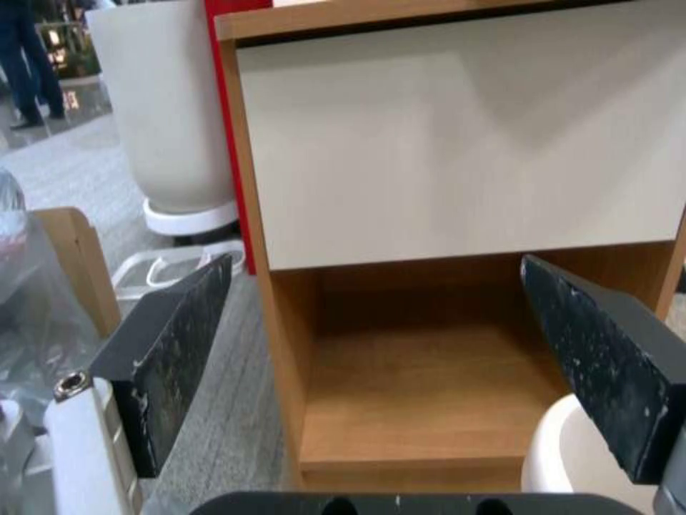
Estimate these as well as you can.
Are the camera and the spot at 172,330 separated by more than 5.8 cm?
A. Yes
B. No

A

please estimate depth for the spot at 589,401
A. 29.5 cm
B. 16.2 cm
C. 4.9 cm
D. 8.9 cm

D

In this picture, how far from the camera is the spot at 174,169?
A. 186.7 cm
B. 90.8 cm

B

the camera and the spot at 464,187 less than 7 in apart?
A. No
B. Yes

A

